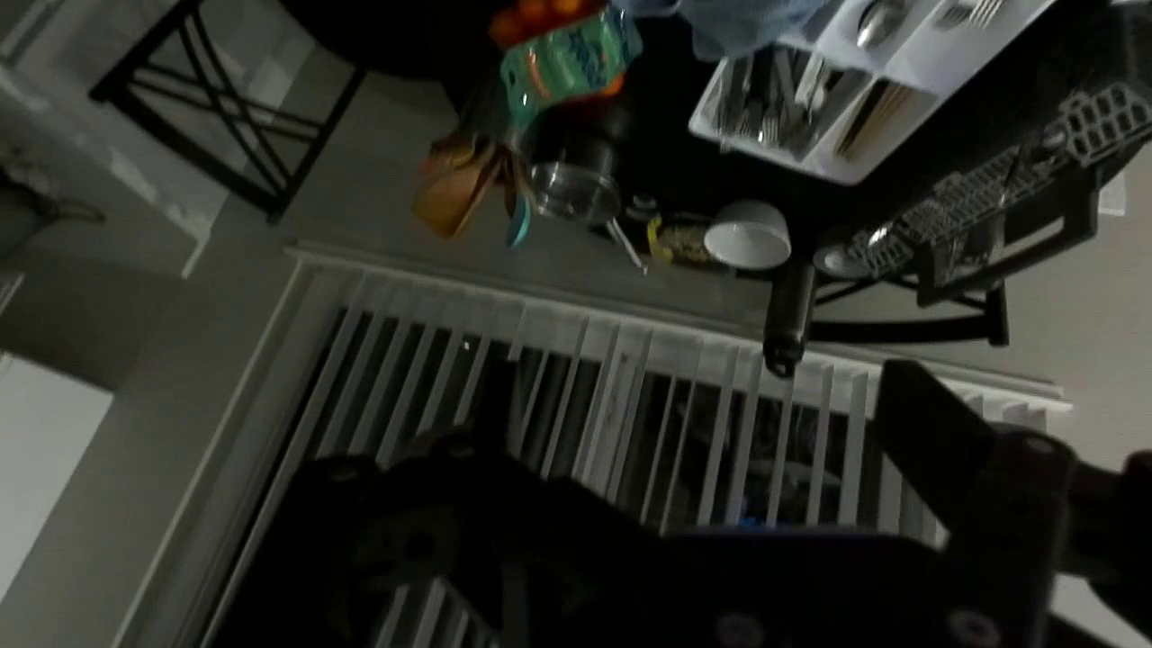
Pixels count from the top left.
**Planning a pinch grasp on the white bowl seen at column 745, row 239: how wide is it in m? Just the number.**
0.136

